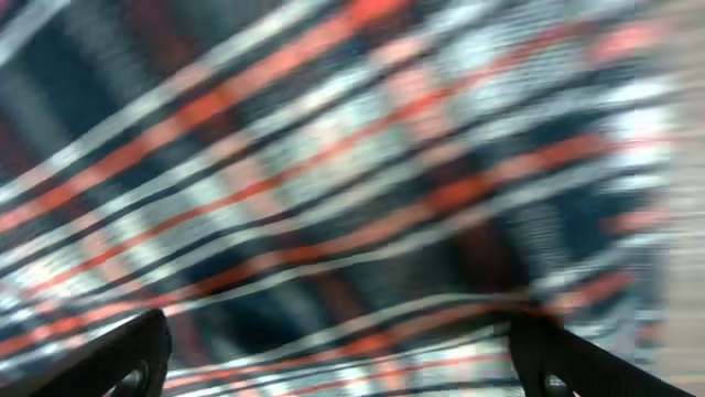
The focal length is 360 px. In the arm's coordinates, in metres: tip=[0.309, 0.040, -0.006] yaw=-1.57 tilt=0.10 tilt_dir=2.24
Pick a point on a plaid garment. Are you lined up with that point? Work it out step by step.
Plaid garment: at (328, 174)
Spot straight below the gripper: (349, 316)
Offset right in the picture ~ -0.005 m
Offset up in the picture ~ 0.042 m
Picture right, in the arm's axes = (cos(yaw), sin(yaw)) = (cos(-1.57), sin(-1.57)) = (0.001, -1.000)
Picture up, in the arm's axes = (-sin(yaw), cos(yaw)) = (1.000, 0.001)
Move = offset right * picture right + offset up * picture up = -0.005 * (0.001, -1.000) + 0.042 * (1.000, 0.001) = (0.042, 0.005) m
Target = tip + move = (0.309, 0.040) + (0.042, 0.005) = (0.351, 0.045) m
Length of the move = sqrt(0.042**2 + 0.005**2) = 0.042 m
Lined up (within 0.02 m)? 0.042 >= 0.02, so no
